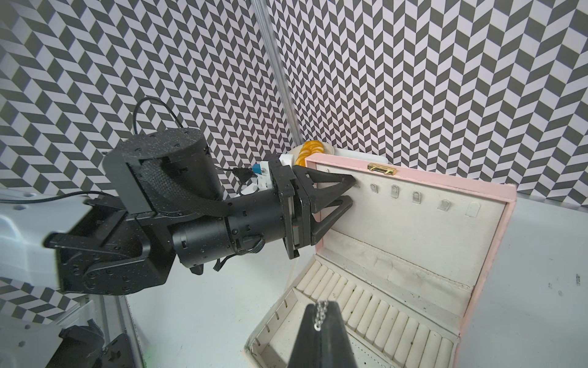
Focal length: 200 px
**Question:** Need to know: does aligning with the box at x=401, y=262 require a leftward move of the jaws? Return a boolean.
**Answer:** False

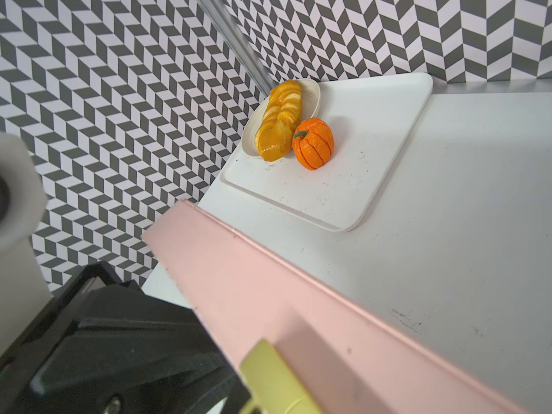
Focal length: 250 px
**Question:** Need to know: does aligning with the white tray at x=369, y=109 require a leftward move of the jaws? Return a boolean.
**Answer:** False

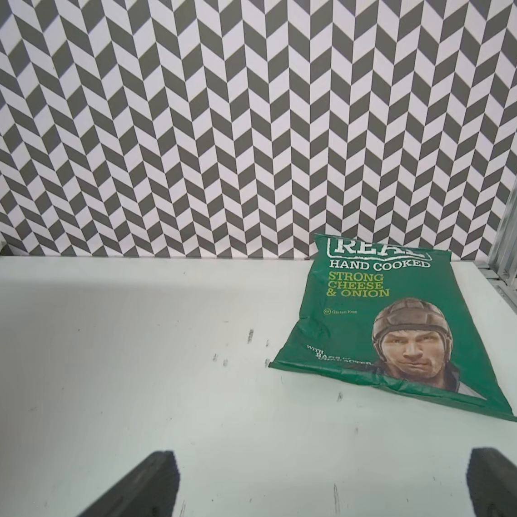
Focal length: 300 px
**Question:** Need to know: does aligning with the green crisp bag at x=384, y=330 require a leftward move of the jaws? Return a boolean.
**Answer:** False

